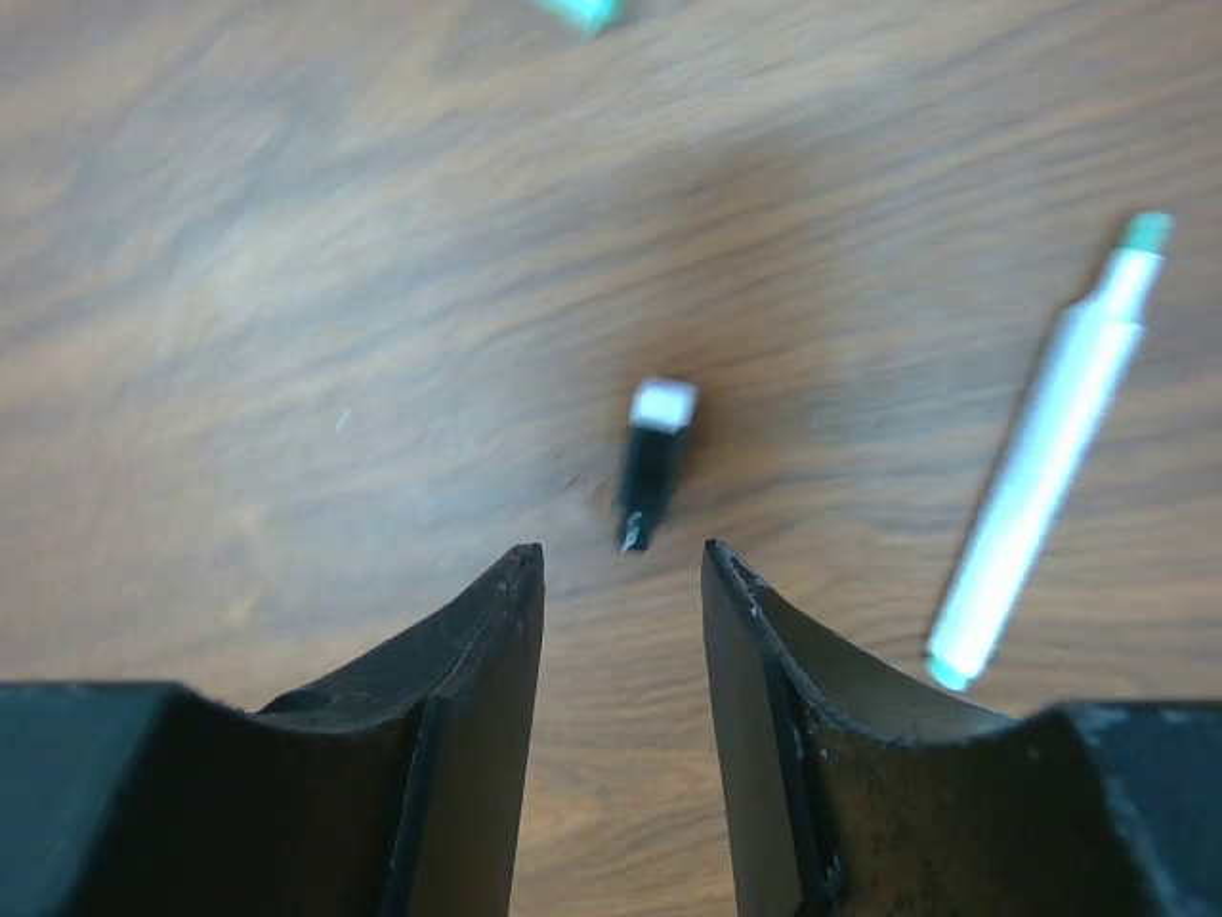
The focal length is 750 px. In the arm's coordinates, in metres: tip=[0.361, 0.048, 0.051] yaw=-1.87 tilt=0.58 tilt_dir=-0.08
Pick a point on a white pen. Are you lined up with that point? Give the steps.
White pen: at (1096, 335)
Where the gripper would land: (638, 508)
Error right in the picture ≈ 0.096 m
Error up in the picture ≈ 0.042 m
Picture right, in the arm's axes = (cos(yaw), sin(yaw)) = (cos(-1.87), sin(-1.87)) = (-0.295, -0.956)
Picture up, in the arm's axes = (-sin(yaw), cos(yaw)) = (0.956, -0.295)
Move = error right · picture right + error up · picture up = 0.096 · (-0.295, -0.956) + 0.042 · (0.956, -0.295) = (0.012, -0.104) m
Goal = tip + move = (0.361, 0.048) + (0.012, -0.104) = (0.373, -0.056) m
Distance to move = √(0.012² + (-0.104)²) = 0.105 m
Lined up (within 0.02 m)? 0.105 ≥ 0.02, so no
